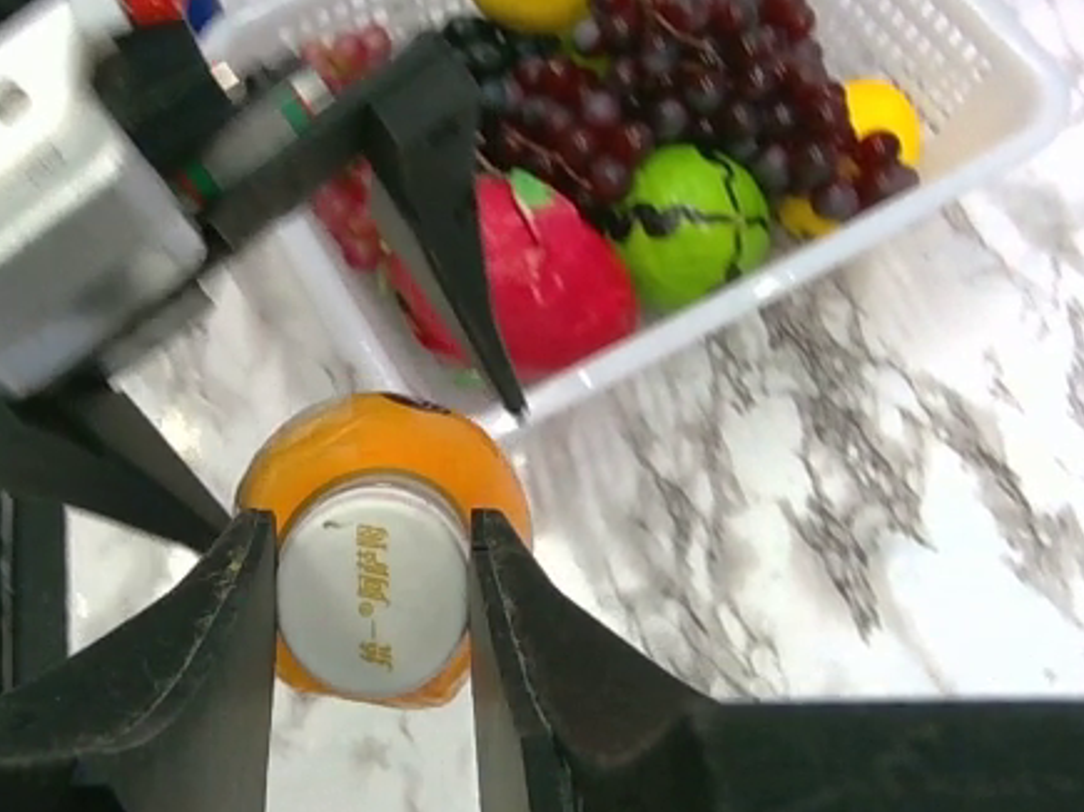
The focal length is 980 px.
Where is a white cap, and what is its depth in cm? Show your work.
Location: (375, 554)
Endpoints: (372, 481), (372, 696)
Size in the image = 696 - 481 = 215 px
Physical size ≈ 3.3 cm
Distance from the camera = focal length * physical size / size in the image = 980 * 3.3 / 215 = 15.0 cm
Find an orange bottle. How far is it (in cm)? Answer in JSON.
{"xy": [375, 484], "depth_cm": 15.3}
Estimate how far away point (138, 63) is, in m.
0.153
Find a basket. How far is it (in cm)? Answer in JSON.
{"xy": [905, 13], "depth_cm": 48.8}
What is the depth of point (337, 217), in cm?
47.1
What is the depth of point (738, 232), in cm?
44.7
